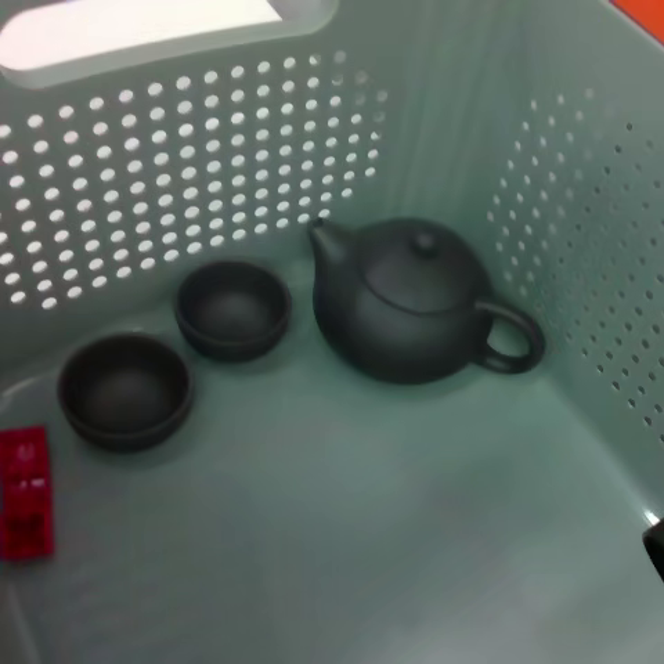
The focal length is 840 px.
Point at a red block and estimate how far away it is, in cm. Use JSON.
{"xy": [24, 490], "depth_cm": 30.7}
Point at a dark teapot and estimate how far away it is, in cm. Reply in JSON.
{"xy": [403, 306], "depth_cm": 35.0}
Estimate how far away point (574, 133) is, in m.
0.33
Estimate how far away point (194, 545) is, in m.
0.32
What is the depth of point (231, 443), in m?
0.34
